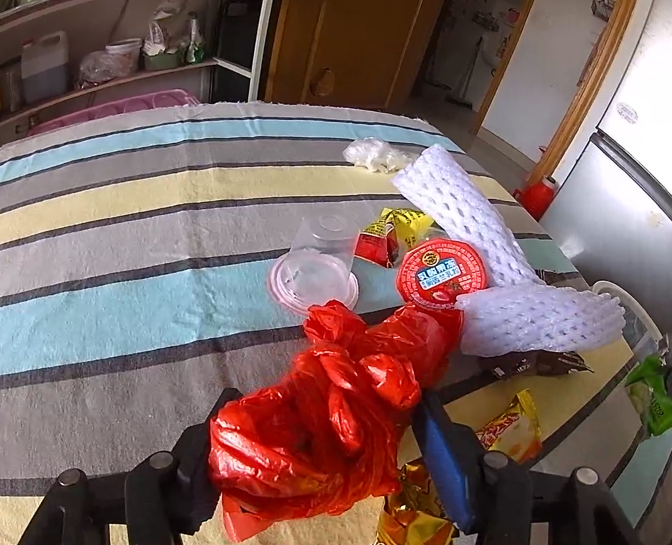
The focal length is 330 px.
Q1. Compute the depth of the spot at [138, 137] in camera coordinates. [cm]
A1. 25.4 cm

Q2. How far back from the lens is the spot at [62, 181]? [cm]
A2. 19.3 cm

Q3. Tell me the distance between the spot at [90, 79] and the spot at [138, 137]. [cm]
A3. 85.4 cm

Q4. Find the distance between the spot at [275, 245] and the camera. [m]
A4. 0.190 m

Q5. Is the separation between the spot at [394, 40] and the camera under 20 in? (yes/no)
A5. no

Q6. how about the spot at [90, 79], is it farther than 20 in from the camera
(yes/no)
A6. yes

